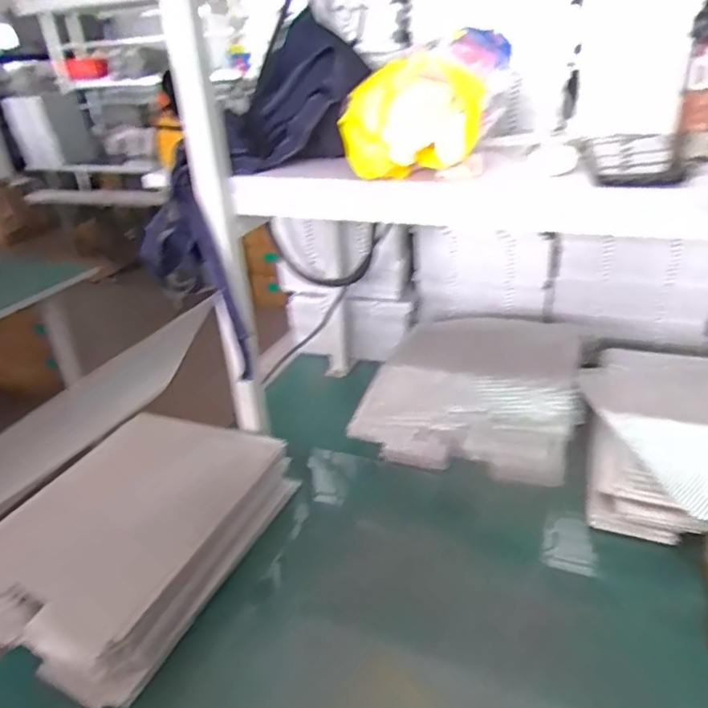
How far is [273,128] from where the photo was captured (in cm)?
70.5

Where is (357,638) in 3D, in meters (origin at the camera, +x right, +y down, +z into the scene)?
(0.006, 0.476, 0.904)

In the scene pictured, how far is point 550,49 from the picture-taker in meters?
0.83

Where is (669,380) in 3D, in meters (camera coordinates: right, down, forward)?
(0.510, 0.042, 0.874)

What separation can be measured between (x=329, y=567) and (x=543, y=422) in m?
0.45

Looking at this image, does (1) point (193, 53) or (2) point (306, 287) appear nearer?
(1) point (193, 53)

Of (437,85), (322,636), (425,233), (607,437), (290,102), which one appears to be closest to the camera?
(437,85)

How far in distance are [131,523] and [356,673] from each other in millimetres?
479

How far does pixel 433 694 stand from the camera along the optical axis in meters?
0.94

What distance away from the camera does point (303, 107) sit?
67.8 centimetres

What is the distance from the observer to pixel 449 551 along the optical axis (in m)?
0.87

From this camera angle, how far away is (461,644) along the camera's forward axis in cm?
93.4

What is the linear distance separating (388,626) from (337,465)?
0.48 meters

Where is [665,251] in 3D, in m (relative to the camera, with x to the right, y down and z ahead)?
(0.552, -0.182, 0.959)

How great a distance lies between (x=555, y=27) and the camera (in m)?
0.81

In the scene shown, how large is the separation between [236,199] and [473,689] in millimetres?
899

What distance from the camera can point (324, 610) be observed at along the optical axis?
0.89 m

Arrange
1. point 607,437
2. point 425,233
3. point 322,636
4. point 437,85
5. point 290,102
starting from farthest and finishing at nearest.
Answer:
point 425,233 > point 322,636 > point 607,437 > point 290,102 > point 437,85

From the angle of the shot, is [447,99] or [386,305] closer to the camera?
[447,99]

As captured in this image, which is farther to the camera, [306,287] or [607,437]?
[306,287]

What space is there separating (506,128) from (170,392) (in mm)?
708

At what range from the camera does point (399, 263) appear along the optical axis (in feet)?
3.37

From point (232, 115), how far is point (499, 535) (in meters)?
0.73
